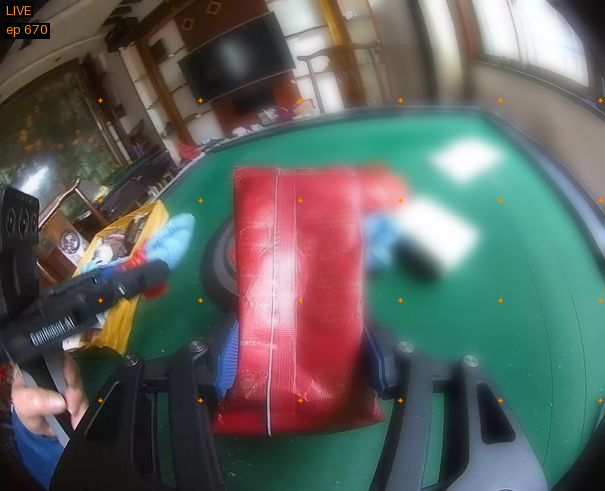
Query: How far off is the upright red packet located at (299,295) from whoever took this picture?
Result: 0.10 m
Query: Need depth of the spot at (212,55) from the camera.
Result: 1.70 m
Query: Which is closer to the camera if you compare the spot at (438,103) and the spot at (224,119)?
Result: the spot at (438,103)
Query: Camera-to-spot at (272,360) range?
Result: 0.09 m
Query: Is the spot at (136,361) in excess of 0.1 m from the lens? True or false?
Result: false
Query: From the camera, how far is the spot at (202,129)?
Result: 2.56 m
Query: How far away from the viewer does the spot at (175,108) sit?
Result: 2.31 m
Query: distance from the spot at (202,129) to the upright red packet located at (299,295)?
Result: 3.18 m
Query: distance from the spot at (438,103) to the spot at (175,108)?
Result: 2.95 m
